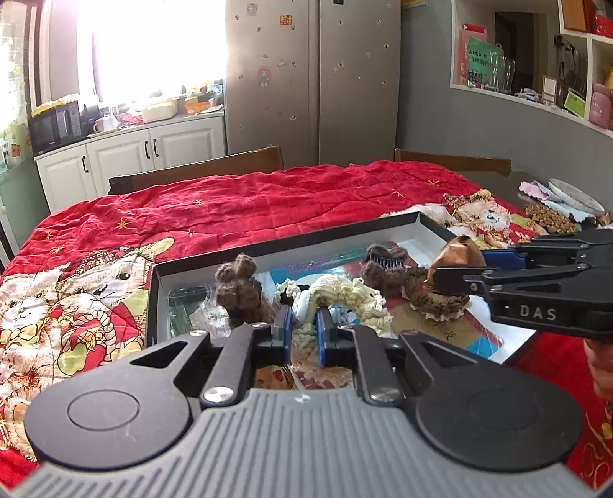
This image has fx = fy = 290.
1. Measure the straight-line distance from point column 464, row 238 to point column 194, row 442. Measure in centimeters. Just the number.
19.8
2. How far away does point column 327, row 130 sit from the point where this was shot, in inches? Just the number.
52.9
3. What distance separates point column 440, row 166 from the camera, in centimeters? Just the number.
63.2
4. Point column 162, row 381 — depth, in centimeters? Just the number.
6.1
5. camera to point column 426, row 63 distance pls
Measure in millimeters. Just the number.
1147
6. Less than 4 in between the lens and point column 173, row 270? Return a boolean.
false
